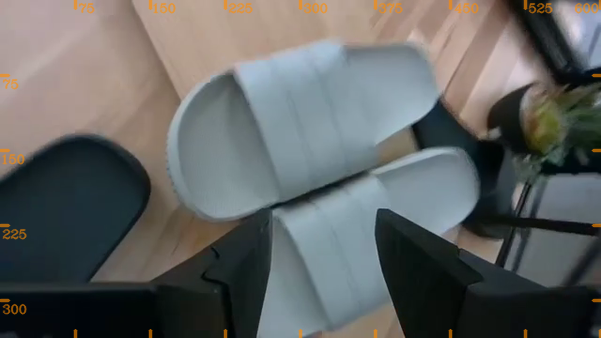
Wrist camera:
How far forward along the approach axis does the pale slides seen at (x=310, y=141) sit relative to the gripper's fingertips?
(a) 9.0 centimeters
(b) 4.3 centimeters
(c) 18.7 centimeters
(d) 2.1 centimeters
a
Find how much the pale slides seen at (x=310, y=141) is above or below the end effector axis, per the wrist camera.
Up by 0.8 centimeters
